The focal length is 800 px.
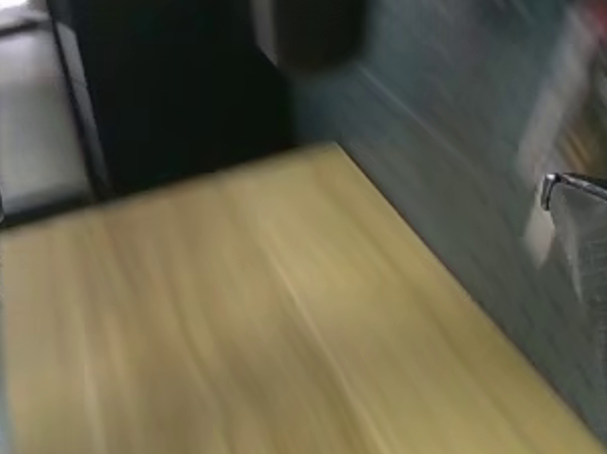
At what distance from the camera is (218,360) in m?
0.494

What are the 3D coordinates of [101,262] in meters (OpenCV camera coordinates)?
(-0.150, 0.026, 0.583)

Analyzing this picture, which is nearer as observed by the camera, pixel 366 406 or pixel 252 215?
pixel 366 406

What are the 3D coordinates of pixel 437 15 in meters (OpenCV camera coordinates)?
(0.077, -0.123, 0.462)

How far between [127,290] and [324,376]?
0.526ft

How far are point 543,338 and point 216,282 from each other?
21.1cm

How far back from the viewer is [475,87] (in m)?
0.454

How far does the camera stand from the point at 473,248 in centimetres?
53.1

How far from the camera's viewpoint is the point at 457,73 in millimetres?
468

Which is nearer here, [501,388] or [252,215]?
[501,388]

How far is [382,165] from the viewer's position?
2.090 ft

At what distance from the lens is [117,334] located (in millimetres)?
520

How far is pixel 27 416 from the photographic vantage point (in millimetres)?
468

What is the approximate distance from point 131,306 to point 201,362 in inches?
3.04

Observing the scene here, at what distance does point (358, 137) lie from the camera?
673mm

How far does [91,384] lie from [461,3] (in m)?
0.310

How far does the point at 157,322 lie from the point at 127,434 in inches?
3.56

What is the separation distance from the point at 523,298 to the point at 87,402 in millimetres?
263

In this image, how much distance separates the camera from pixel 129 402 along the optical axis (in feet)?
1.551

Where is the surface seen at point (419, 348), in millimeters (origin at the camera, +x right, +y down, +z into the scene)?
(67, 71, 490)
